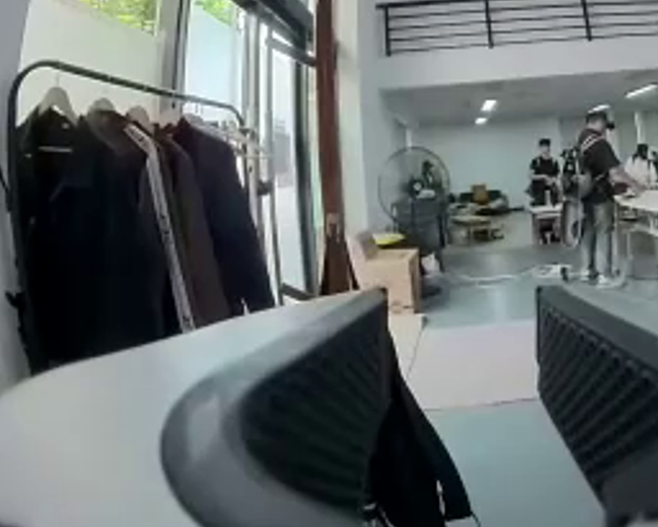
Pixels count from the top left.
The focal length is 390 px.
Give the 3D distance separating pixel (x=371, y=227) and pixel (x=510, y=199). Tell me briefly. Just about 8.7 ft.
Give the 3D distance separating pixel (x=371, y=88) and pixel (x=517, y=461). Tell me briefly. Just about 13.5 ft.
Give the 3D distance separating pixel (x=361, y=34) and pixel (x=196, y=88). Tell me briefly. Just about 9.2 ft.
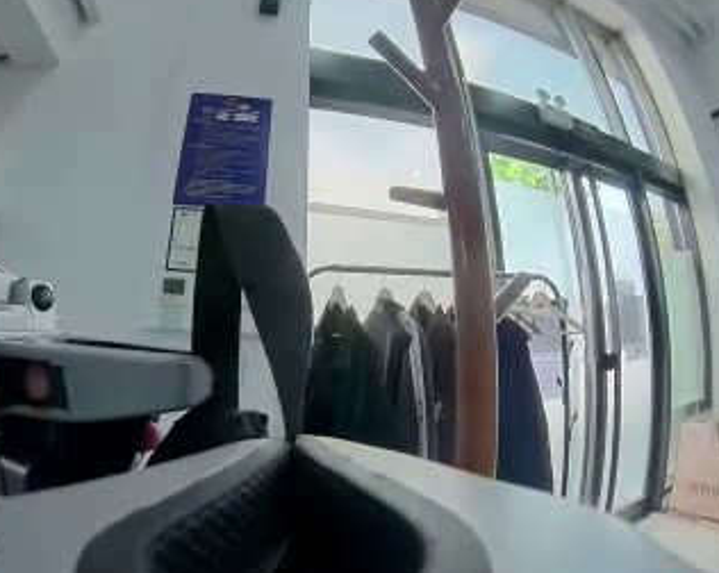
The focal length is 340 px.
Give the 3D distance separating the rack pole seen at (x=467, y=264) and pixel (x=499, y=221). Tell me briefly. Just about 5.6 ft.
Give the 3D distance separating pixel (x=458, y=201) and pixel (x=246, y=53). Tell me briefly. Just about 4.2 ft.
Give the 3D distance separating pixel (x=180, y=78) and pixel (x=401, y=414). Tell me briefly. Just about 4.4 ft.
